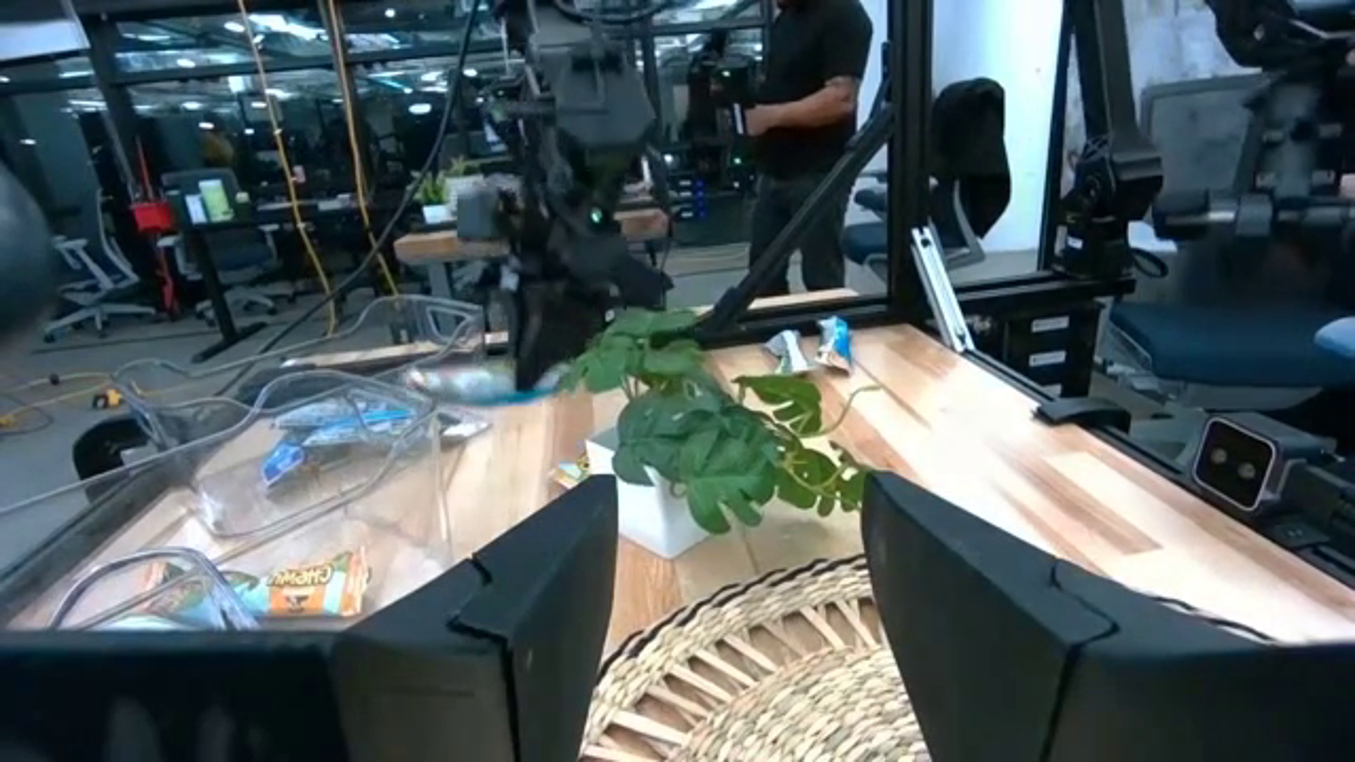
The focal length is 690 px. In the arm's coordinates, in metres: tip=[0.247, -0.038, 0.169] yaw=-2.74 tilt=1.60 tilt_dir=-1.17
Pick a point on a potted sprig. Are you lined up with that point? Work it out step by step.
Potted sprig: pixel (712, 454)
Spot straight below the gripper: below the picture
Gap right in the picture ≈ -0.004 m
Gap up in the picture ≈ 0.208 m
Picture right, in the arm's axes = (cos(yaw), sin(yaw)) = (cos(-2.74), sin(-2.74)) = (-0.920, -0.391)
Picture up, in the arm's axes = (-sin(yaw), cos(yaw)) = (0.391, -0.920)
Move = gap right × picture right + gap up × picture up = -0.004 × (-0.920, -0.391) + 0.208 × (0.391, -0.920) = (0.085, -0.190) m
Goal = tip + move = (0.247, -0.038) + (0.085, -0.190) = (0.332, -0.228) m
Distance to move = √(0.085² + (-0.190)²) = 0.208 m
Lined up (within 0.02 m)? 0.208 ≥ 0.02, so no
